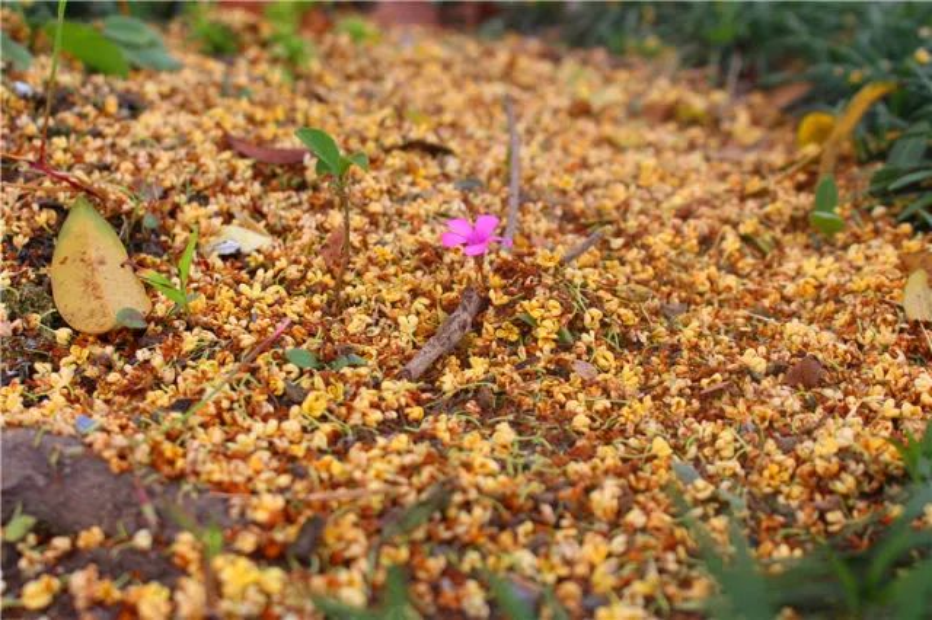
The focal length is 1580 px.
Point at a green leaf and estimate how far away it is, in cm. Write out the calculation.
Position in the image: (92, 48)
Edge pixels: (48, 24), (128, 72)
Apparent size = sqrt((128 - 48)^2 + (72 - 24)^2) = 93 px
Real size ≈ 3.2 cm
Distance = focal length * real size / apparent size = 1580 * 3.2 / 93 = 54.4 cm
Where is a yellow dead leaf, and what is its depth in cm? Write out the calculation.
Position in the image: (93, 274)
Edge pixels: (74, 203), (108, 331)
Apparent size = sqrt((108 - 74)^2 + (331 - 203)^2) = 132 px
Real size ≈ 3.6 cm
Distance = focal length * real size / apparent size = 1580 * 3.6 / 132 = 43.1 cm
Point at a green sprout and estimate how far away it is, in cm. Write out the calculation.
Position in the image: (338, 185)
Edge pixels: (325, 131), (341, 306)
Apparent size = sqrt((341 - 325)^2 + (306 - 131)^2) = 176 px
Real size ≈ 4.7 cm
Distance = focal length * real size / apparent size = 1580 * 4.7 / 176 = 42.2 cm
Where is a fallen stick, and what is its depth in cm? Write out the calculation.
Position in the image: (513, 173)
Edge pixels: (510, 98), (510, 246)
Apparent size = 246 - 98 = 148 px
Real size ≈ 4.7 cm
Distance = focal length * real size / apparent size = 1580 * 4.7 / 148 = 50.2 cm
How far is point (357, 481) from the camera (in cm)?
38.1
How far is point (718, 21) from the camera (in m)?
0.674
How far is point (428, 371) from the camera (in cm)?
42.2
